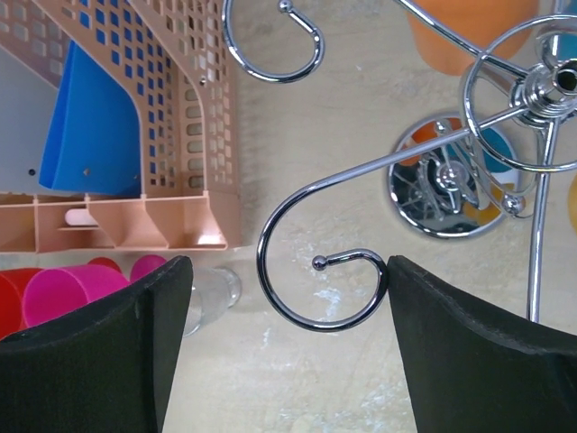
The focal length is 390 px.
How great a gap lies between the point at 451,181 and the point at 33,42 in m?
0.470

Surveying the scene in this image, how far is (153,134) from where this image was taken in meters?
0.480

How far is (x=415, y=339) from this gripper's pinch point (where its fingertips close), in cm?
5.4

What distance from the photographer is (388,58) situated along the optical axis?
466mm

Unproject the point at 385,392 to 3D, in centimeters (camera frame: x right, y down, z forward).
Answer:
(11.7, 21.2, 46.5)

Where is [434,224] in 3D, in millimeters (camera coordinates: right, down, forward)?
(167, 9, 446)

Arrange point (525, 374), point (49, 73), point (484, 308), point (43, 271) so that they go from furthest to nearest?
point (49, 73) > point (43, 271) > point (484, 308) > point (525, 374)

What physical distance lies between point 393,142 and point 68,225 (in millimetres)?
438

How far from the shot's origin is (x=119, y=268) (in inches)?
22.19

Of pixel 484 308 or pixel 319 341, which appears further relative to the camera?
pixel 319 341

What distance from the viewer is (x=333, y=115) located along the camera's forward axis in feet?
1.586

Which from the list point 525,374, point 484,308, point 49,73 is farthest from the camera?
point 49,73

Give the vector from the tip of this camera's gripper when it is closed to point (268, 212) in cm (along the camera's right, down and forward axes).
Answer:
(-2.6, -2.3, 35.6)

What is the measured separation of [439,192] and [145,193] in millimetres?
333

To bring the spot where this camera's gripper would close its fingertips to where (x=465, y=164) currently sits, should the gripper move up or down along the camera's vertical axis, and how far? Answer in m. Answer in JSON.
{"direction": "up", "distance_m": 0.074}

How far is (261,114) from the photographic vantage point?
50.9 cm

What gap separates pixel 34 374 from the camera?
0.059m

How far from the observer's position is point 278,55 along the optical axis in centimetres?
50.3

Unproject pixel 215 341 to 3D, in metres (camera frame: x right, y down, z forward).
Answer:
(-0.098, 0.168, 0.524)

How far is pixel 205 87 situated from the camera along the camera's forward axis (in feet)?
1.441

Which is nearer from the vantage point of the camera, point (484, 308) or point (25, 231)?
point (484, 308)

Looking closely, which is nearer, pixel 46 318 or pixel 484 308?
pixel 484 308

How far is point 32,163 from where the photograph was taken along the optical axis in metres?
0.461

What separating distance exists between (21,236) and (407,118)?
539 millimetres

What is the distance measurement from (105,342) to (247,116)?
1.511 ft

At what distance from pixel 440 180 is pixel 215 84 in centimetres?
28.4

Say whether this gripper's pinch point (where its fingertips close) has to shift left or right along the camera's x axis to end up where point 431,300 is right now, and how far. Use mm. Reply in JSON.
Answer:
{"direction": "right", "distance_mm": 37}
